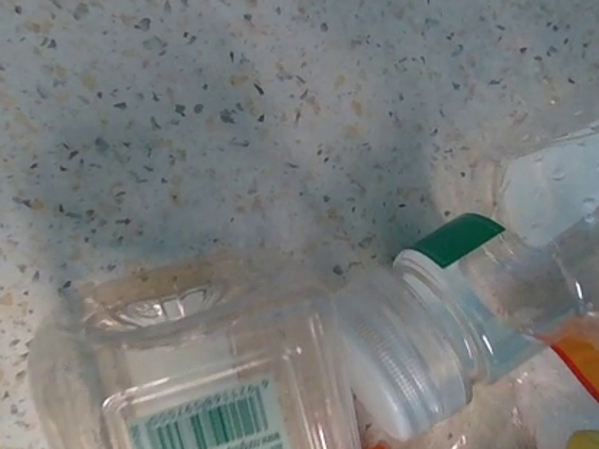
The z-distance from the camera to pixel 18,319 is 13.5 centimeters.
The 3D distance between pixel 242,341 and pixel 79,254 comes to 6.3 centimeters.
In the real scene, pixel 182,365 and pixel 334,378 are separated by 3.1 centimeters, point to point.
As far as I can tell, pixel 242,341 is 9.7 centimeters from the camera.
Comparing pixel 182,365 and pixel 79,254, the smaller distance from the camera belongs to pixel 182,365.
A straight line from pixel 416,275 to pixel 18,319 would be 9.7 centimeters long.
Pixel 334,378 lies at roughly 10.8 centimeters from the camera.
The camera sees pixel 444,0 at a depth of 16.7 centimeters.
